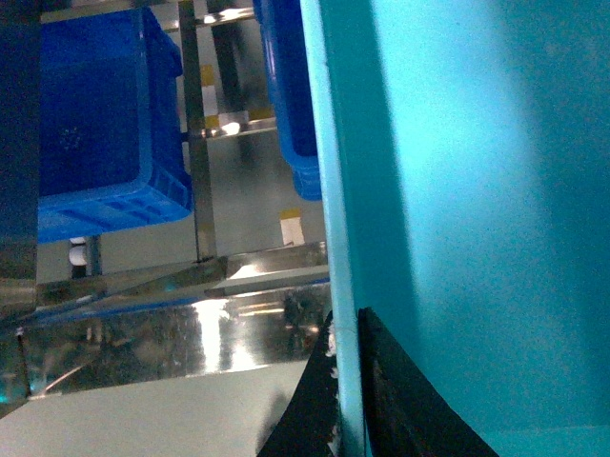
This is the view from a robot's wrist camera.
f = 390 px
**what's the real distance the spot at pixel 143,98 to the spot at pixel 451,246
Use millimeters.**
~448 millimeters

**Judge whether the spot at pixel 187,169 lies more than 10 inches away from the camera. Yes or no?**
yes

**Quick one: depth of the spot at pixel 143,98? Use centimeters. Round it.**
~48 centimeters

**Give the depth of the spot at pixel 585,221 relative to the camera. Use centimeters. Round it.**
~17 centimeters

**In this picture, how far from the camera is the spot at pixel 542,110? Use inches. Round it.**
~7 inches

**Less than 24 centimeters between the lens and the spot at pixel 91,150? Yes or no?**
no

